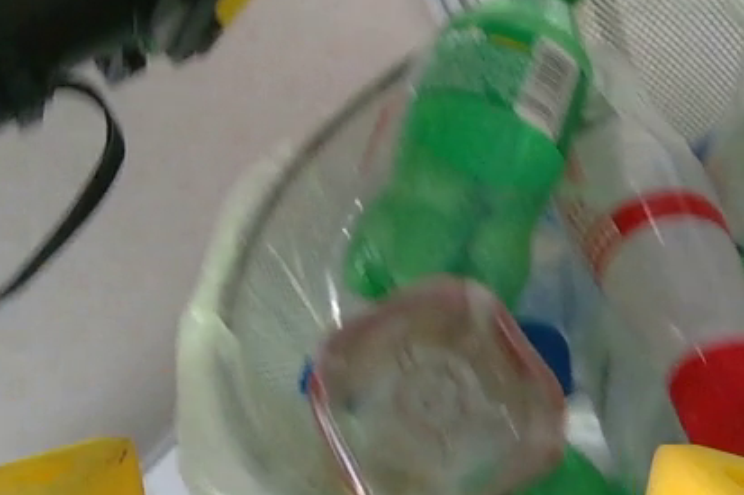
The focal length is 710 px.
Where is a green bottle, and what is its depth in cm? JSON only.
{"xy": [501, 87], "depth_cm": 23.3}
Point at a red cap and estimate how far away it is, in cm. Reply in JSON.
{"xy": [737, 396], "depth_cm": 17.2}
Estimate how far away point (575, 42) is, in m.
0.25
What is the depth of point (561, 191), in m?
0.25
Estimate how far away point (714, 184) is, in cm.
25.2
